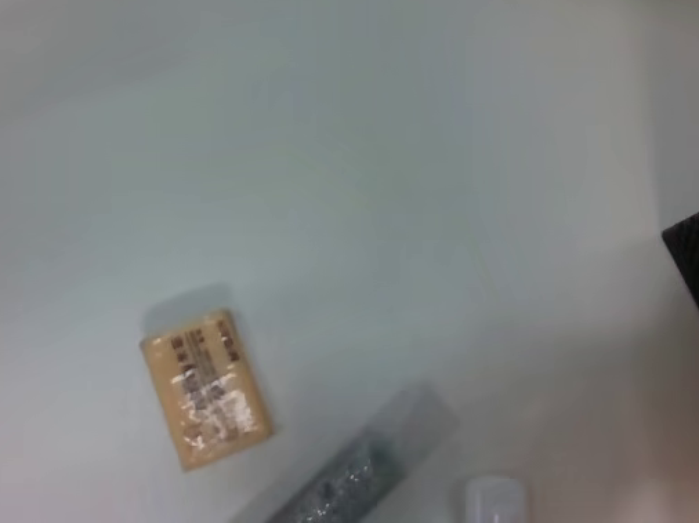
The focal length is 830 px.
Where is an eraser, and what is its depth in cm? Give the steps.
Pixel: (202, 391)
Edges: (182, 325), (231, 454)
Size in pixels = sqrt((231 - 182)^2 + (454 - 325)^2) = 138 px
Physical size: about 3.2 cm
Depth = focal length * physical size / size in pixels = 830 * 3.2 / 138 = 19.2 cm
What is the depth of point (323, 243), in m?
0.217
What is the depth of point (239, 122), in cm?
22.6
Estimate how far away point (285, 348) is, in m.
0.209
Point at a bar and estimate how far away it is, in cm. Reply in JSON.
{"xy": [347, 486], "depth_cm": 19.0}
